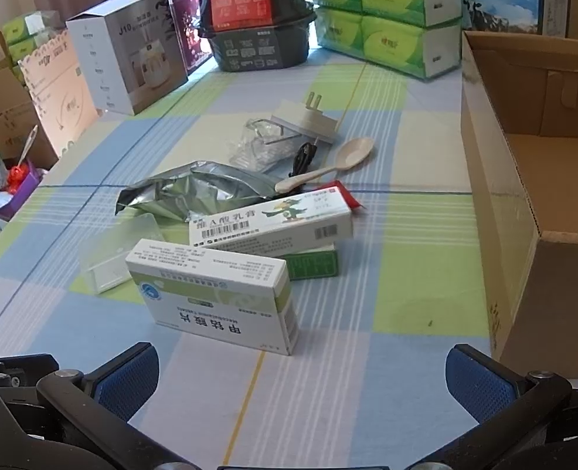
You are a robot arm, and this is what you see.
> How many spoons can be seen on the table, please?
There is one spoon on the table.
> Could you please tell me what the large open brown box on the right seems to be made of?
Cardboard
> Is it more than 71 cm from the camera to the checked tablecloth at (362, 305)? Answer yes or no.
no
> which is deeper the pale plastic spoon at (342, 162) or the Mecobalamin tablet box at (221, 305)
That would be the pale plastic spoon.
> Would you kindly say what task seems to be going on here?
Picking up items from a cluttered table
